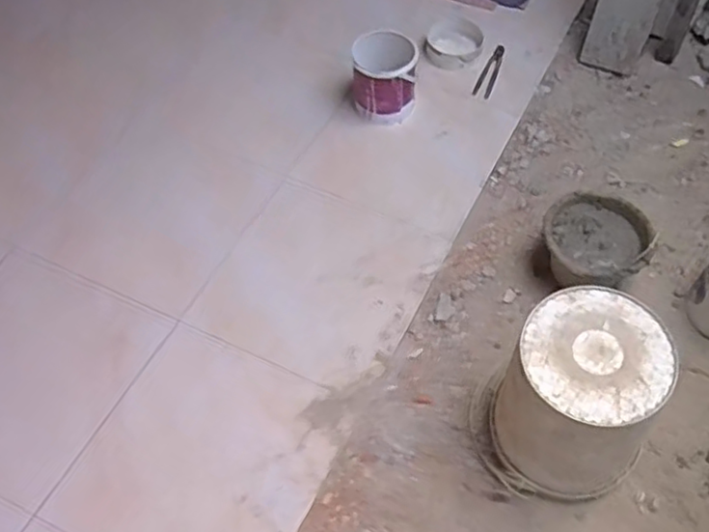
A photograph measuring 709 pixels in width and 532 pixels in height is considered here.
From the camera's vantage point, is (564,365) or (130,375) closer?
(564,365)

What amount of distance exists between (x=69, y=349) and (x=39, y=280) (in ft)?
0.59

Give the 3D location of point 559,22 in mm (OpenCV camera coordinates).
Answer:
(611, -724, 1996)

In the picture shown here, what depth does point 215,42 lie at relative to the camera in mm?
2134

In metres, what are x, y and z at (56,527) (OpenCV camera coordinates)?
(-0.583, 0.516, 1.379)

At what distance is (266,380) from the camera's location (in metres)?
1.46

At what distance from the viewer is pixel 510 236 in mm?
1635

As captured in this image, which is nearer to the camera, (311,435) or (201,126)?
(311,435)

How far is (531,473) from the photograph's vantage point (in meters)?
1.26

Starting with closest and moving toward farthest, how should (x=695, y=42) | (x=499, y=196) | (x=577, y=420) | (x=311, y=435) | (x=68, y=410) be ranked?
(x=577, y=420) → (x=311, y=435) → (x=68, y=410) → (x=499, y=196) → (x=695, y=42)

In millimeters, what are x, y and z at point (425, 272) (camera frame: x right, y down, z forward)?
(171, 17, 1599)

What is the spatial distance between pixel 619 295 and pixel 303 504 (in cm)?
72.8

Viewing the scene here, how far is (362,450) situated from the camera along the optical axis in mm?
1394

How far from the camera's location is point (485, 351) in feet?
4.85

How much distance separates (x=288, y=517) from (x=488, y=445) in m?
0.42

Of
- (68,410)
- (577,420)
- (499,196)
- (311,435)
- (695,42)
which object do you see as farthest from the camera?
(695,42)

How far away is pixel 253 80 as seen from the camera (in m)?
2.03

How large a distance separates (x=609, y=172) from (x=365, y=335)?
2.511ft

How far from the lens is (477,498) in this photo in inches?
51.26

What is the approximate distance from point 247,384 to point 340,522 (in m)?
0.35

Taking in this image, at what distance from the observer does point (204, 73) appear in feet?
6.85

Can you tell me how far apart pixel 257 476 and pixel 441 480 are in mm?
371

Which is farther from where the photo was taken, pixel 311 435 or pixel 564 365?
pixel 311 435
